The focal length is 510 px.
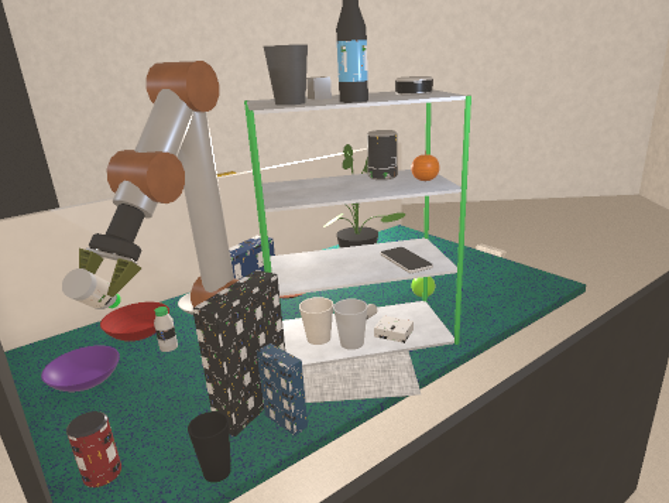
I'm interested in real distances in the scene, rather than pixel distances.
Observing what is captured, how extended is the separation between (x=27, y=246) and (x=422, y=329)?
3.459 feet

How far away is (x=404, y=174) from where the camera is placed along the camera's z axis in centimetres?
128.5

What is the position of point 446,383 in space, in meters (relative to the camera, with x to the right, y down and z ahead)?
(0.487, 0.573, 2.167)

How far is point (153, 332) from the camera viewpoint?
1365mm

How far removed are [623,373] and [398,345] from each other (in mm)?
548

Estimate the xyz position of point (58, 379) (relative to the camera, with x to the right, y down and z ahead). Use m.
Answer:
(-0.652, 0.303, 1.205)

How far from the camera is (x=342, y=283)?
1167mm

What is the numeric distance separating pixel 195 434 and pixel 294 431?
19.5cm

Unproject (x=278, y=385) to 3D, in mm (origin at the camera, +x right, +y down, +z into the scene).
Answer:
(-108, 260, 978)

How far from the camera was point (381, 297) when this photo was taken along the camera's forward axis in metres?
1.538

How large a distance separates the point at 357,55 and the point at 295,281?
1.668ft

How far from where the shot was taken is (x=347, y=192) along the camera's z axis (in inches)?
45.19

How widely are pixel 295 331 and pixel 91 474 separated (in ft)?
1.971

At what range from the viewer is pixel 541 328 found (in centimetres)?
254.2

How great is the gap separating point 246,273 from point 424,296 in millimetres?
516

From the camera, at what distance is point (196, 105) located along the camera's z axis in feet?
3.253

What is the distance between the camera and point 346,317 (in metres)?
1.216

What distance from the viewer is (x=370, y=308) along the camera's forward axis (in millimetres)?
1396
